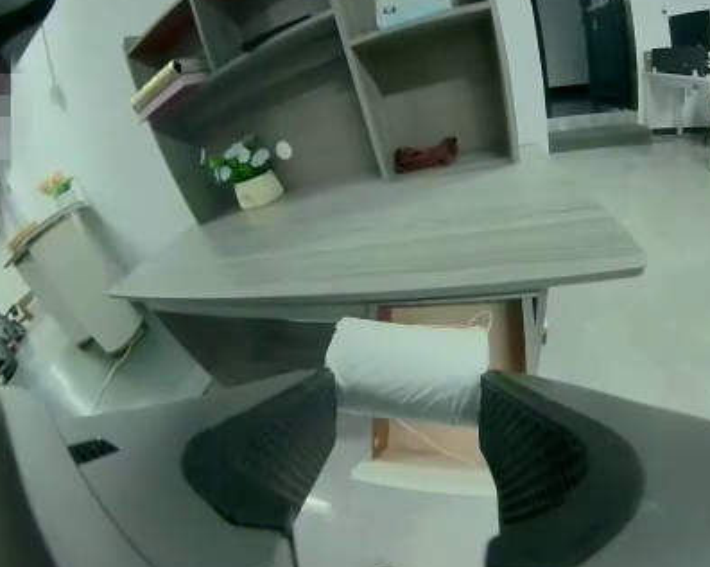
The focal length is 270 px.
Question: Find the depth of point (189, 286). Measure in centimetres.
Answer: The depth is 41.0 cm.

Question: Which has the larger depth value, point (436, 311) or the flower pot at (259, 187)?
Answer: Farther: the flower pot at (259, 187)

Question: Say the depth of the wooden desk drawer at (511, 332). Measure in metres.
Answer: It's about 0.283 m away.

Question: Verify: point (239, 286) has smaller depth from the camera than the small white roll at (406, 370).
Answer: no

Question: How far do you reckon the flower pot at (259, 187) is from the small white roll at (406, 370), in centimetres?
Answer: Looks like 65.9 cm.

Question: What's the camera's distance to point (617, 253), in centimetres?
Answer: About 15.2 cm from the camera.

